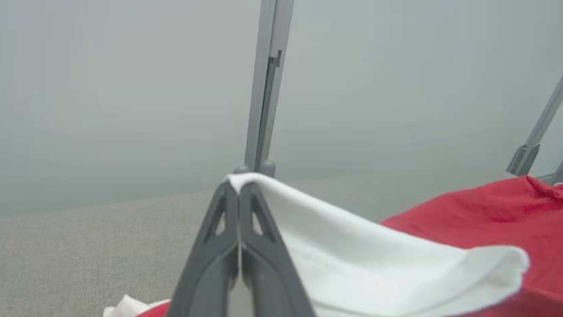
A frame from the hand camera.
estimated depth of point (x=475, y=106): 1035 millimetres
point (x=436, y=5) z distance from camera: 803 millimetres
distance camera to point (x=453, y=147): 1092 millimetres
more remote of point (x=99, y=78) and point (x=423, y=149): point (x=423, y=149)
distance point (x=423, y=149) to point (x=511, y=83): 327 millimetres
